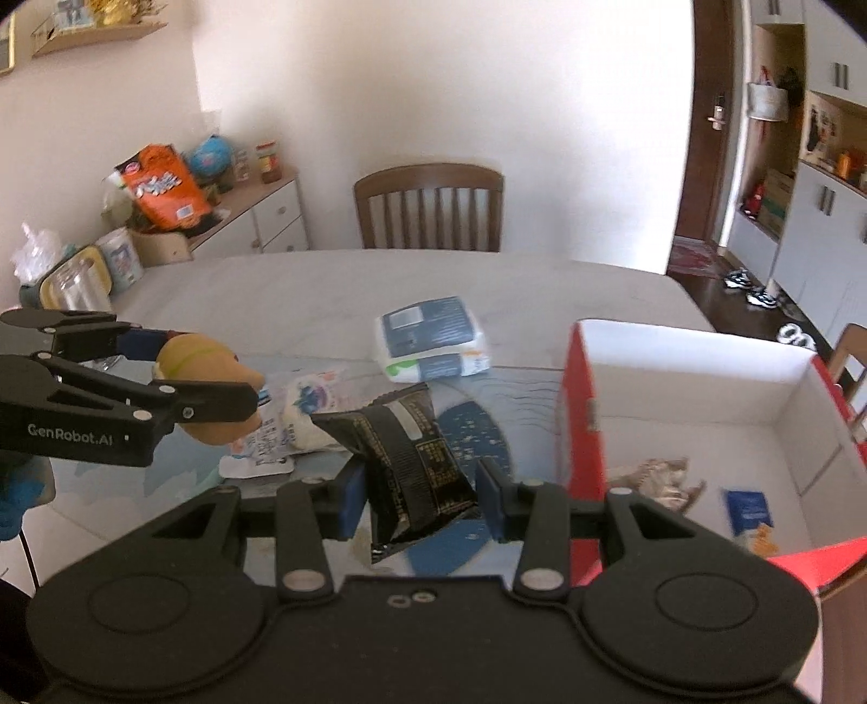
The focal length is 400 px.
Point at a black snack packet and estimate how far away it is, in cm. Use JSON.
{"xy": [420, 490], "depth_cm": 13.3}
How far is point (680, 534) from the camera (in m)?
0.065
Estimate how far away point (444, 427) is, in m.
0.385
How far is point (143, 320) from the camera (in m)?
0.600
